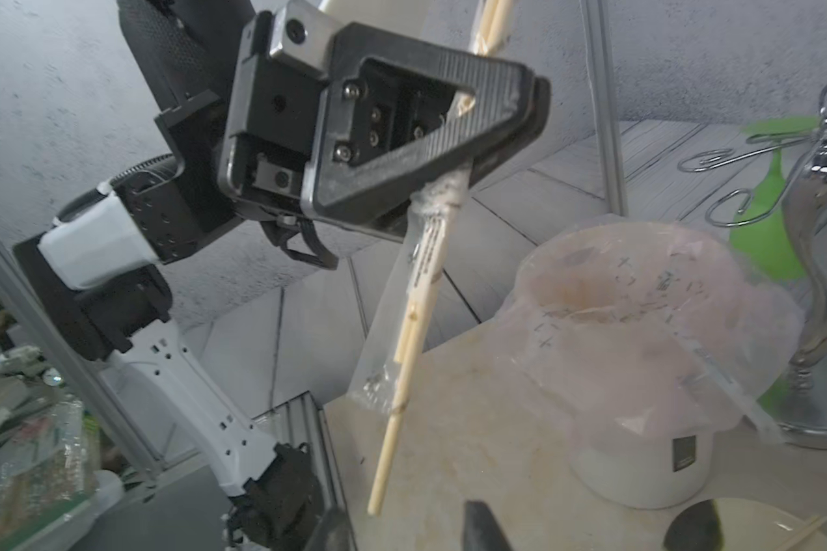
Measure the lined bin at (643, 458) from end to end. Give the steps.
Physical size ≈ 22.7 cm
Endpoints: (571, 232), (717, 431)
Size in pixels = √((717 − 571)² + (431 − 232)²) = 247 px
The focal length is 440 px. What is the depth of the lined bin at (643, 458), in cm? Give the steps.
Distance = focal length × physical size ÷ size in pixels = 440 × 22.7 ÷ 247 = 40.4 cm
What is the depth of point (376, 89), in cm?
15.1
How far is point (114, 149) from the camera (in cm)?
59.7
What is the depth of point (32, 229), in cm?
59.6
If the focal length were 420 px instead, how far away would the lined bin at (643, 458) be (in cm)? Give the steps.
Distance = focal length × physical size ÷ size in pixels = 420 × 22.7 ÷ 247 = 38.6 cm
